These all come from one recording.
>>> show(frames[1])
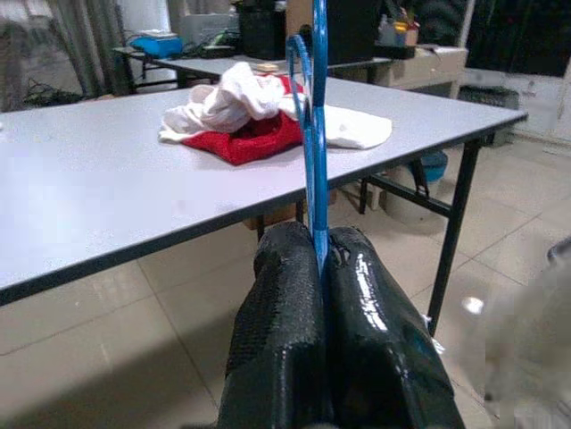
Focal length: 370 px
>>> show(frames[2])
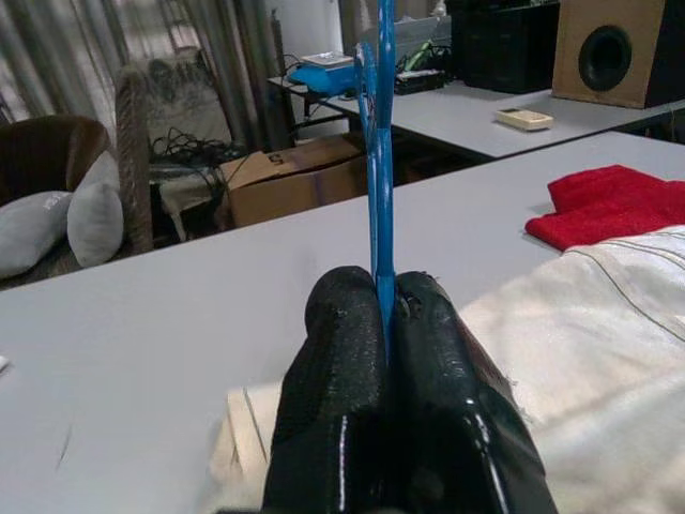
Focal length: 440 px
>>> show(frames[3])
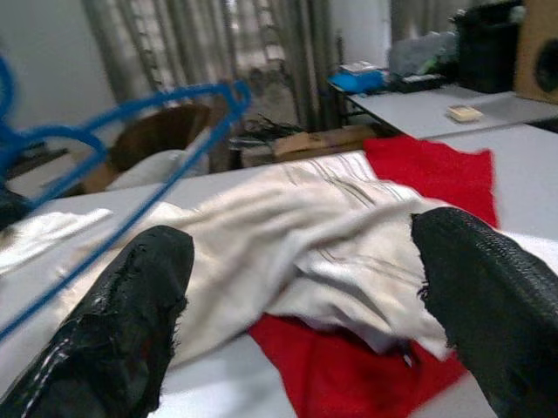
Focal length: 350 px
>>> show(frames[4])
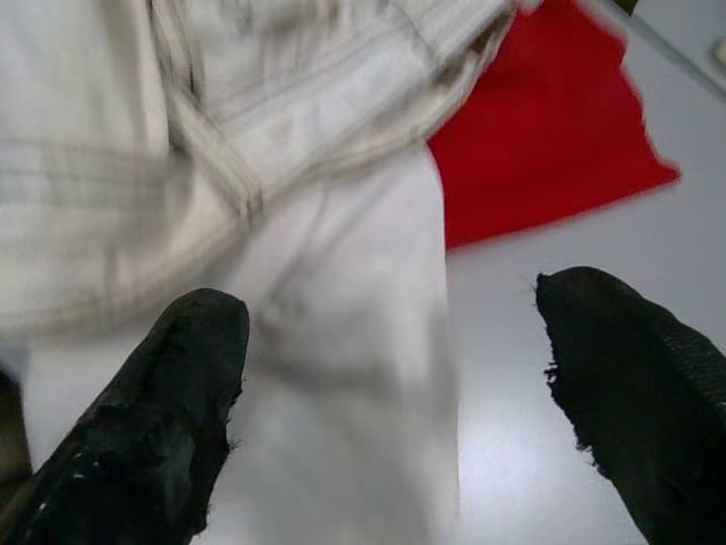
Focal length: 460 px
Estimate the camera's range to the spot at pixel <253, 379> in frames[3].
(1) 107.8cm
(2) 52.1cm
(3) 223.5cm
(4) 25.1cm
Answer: 4
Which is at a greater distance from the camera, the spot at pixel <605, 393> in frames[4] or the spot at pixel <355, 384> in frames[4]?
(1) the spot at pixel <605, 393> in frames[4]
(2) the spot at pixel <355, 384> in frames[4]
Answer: 2
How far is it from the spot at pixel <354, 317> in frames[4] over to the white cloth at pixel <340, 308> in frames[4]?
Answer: 0.7cm.
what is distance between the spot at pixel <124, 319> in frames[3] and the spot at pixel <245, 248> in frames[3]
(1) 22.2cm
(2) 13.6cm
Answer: 1
